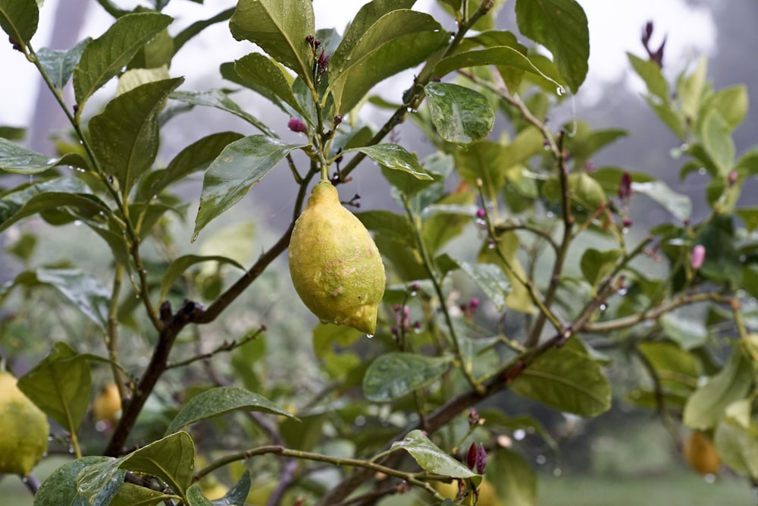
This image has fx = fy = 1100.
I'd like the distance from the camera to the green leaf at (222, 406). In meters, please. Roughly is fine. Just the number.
0.73
